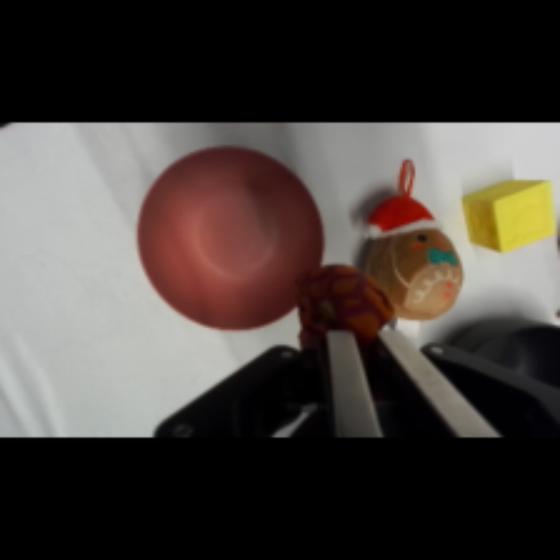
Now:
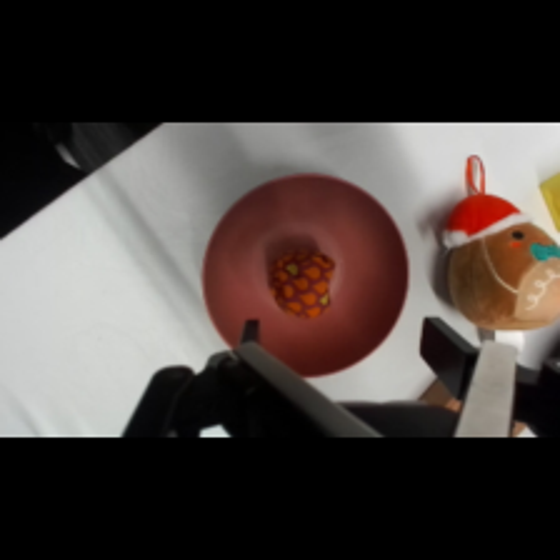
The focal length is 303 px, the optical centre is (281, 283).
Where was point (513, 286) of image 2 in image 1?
[407, 280]
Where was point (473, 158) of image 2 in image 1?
[408, 162]
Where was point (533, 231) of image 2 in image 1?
[437, 237]
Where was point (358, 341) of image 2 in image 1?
[275, 306]
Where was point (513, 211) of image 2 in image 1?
[426, 216]
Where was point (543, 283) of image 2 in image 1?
[430, 282]
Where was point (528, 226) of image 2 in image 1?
[434, 232]
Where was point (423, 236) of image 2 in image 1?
[354, 225]
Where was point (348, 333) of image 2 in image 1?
[269, 299]
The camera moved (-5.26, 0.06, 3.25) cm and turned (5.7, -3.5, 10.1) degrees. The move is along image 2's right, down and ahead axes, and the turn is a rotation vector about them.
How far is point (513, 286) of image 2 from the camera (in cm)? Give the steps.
In image 1: (407, 280)
Lens distortion: small
Without the rotation = (407, 280) rotated by (-5.7, 3.5, -10.1) degrees = (429, 286)
Parallax in x = 429 - 513 = -84 px
Pixels from centre = 429 - 281 = 148 px
Depth = (focal length * move right - pixels from centre * move ahead) / parallax = (303 * (-5.26) - 148 * 3.25) / (-84) = (-1593.78 - 481) / (-84) = -2074.78 / (-84) = 24.7 cm
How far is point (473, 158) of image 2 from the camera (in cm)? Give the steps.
In image 1: (408, 162)
Lens distortion: small
Without the rotation = (408, 162) rotated by (-5.7, 3.5, -10.1) degrees = (404, 172)
Parallax in x = 404 - 473 = -69 px
Pixels from centre = 404 - 281 = 123 px
Depth = (focal length * move right - pixels from centre * move ahead) / parallax = (303 * (-5.26) - 123 * 3.25) / (-69) = (-1593.78 - 399.75) / (-69) = -1993.53 / (-69) = 28.9 cm
